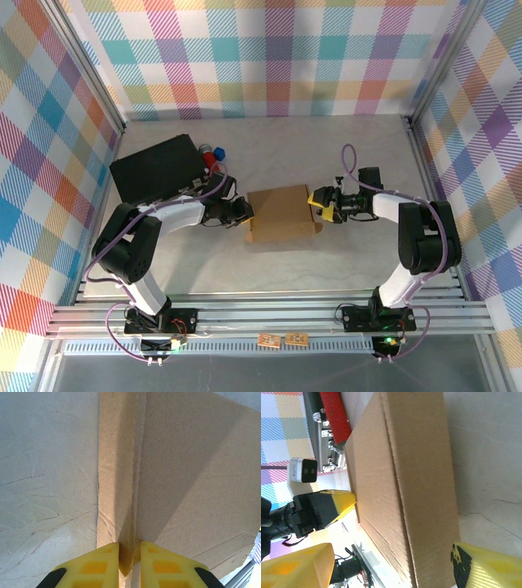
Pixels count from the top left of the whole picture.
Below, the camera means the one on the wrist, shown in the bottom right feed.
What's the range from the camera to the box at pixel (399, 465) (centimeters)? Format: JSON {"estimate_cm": 9.1}
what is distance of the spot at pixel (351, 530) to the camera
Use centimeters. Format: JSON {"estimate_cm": 60.5}
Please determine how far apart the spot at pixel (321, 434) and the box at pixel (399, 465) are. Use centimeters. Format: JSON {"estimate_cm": 39.3}
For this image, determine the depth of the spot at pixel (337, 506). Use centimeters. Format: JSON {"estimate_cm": 25.4}
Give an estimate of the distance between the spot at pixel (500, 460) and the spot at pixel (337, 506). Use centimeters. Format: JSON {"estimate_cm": 22.3}
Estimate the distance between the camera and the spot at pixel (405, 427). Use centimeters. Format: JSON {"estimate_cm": 8.9}
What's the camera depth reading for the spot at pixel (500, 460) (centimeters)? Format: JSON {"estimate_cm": 9.5}
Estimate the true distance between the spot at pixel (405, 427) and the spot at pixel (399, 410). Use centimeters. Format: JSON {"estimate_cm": 1.0}
